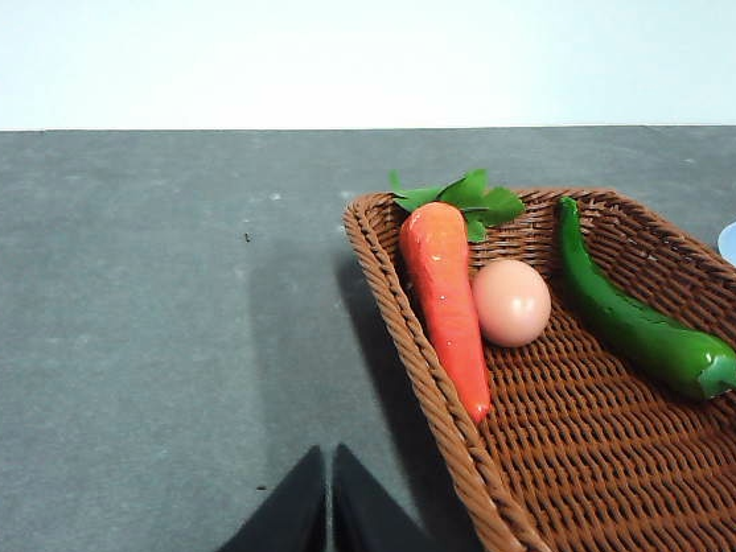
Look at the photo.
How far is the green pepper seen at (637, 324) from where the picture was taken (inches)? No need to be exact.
Estimated at 13 in.
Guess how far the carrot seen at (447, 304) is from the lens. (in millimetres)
Estimated at 312 mm.
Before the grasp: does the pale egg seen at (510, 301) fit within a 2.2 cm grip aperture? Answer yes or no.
No
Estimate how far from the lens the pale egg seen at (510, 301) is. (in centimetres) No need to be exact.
Estimated at 32 cm.
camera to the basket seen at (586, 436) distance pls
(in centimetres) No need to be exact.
It's roughly 28 cm from the lens.
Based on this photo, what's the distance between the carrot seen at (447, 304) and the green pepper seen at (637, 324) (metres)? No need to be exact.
Best guess: 0.10 m.
